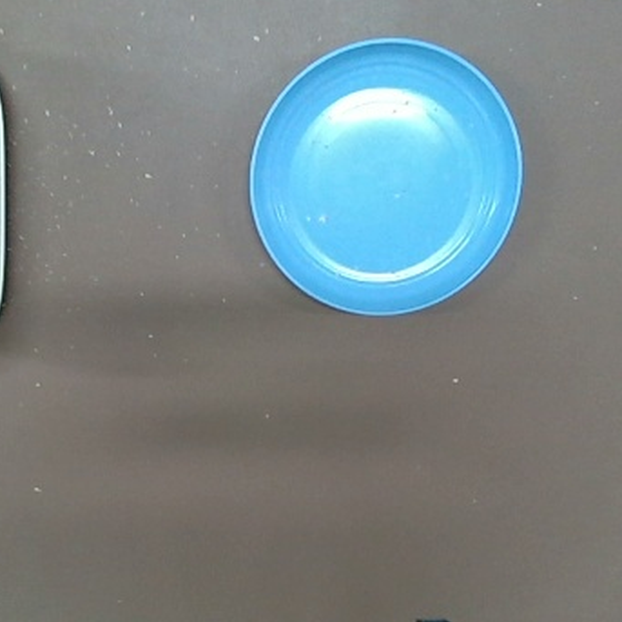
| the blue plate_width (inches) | 8 |
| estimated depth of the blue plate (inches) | 21 |
